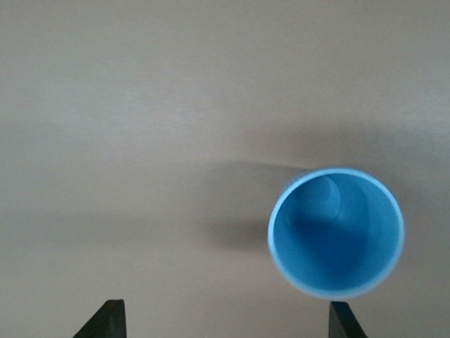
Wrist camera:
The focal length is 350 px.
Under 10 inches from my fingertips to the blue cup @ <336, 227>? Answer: yes
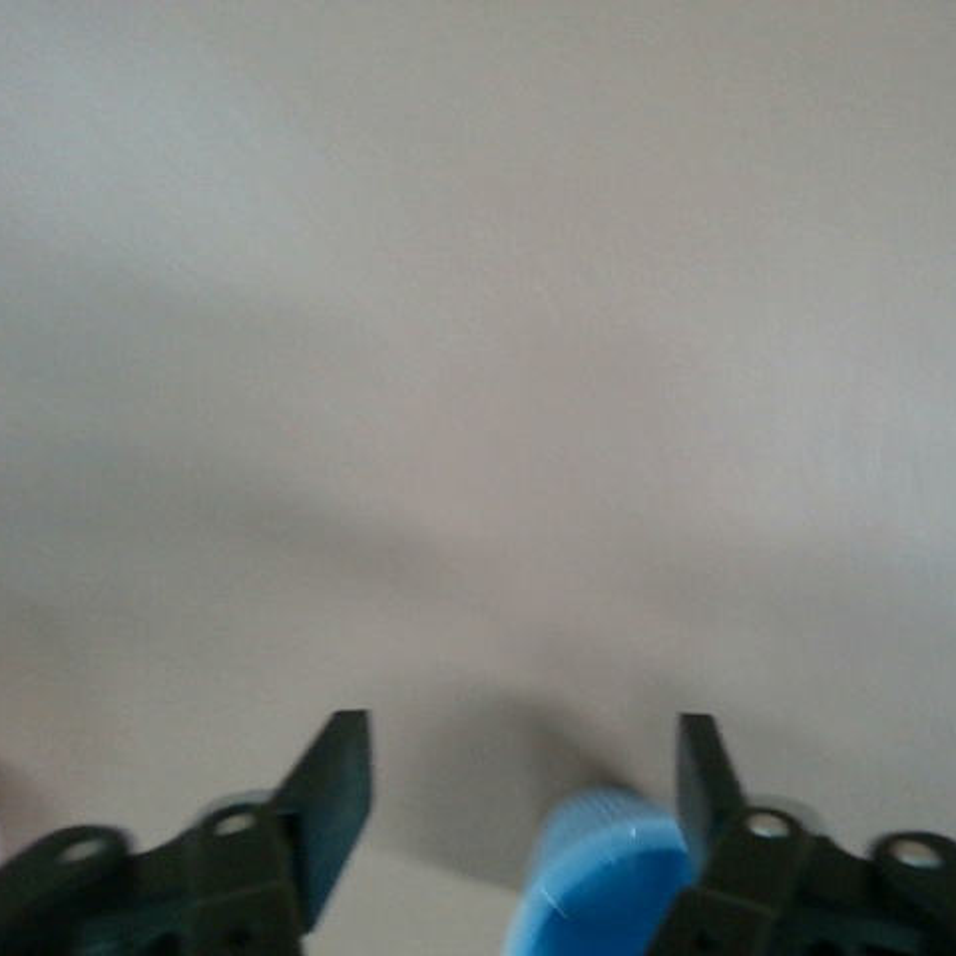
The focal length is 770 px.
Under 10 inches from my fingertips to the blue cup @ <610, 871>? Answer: yes
